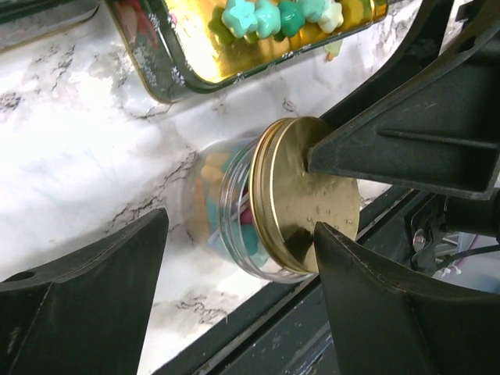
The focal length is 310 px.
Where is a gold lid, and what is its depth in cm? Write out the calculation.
Position in the image: (291, 198)
Edge pixels: (296, 119), (312, 272)
Size in pixels = √((312 - 296)² + (272 - 119)²) = 154 px
Physical size ≈ 7.7 cm
Depth = focal length × physical size / size in pixels = 310 × 7.7 / 154 = 15.5 cm
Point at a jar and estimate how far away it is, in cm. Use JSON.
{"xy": [258, 205], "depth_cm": 14.1}
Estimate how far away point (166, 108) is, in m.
0.181
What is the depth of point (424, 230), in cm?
38.1
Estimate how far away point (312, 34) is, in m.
0.237
